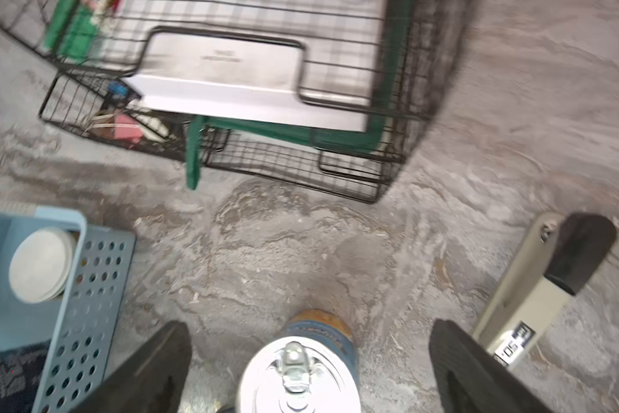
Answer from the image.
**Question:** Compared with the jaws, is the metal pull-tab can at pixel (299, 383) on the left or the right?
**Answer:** Left for the metal pull-tab can at pixel (299, 383).

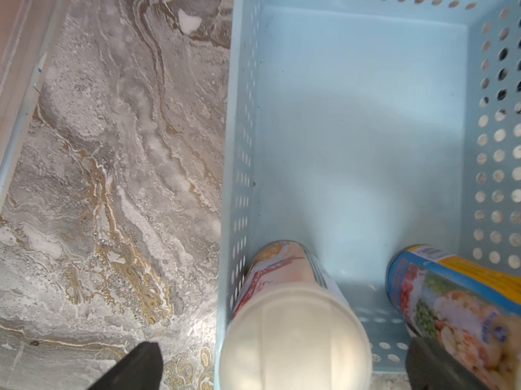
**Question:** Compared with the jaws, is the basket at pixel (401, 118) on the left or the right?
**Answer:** Right for the basket at pixel (401, 118).

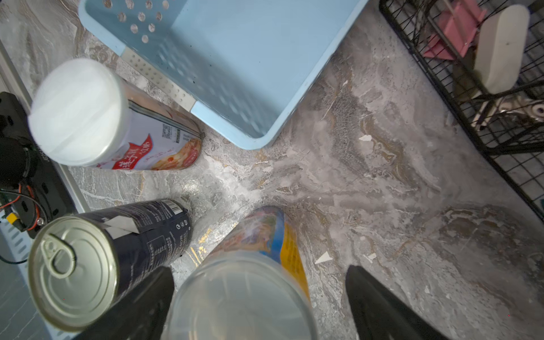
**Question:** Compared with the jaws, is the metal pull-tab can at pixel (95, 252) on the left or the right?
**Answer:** Left for the metal pull-tab can at pixel (95, 252).

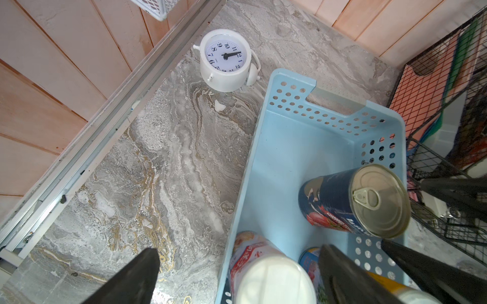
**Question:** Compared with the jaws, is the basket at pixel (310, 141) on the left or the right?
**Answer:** Right for the basket at pixel (310, 141).

